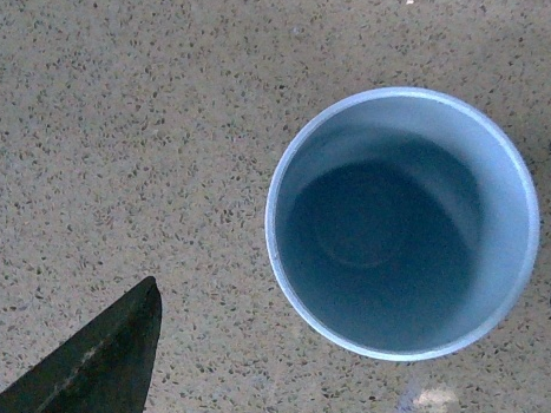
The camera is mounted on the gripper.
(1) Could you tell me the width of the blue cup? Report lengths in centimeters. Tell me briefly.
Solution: The width of the blue cup is 7.8cm.
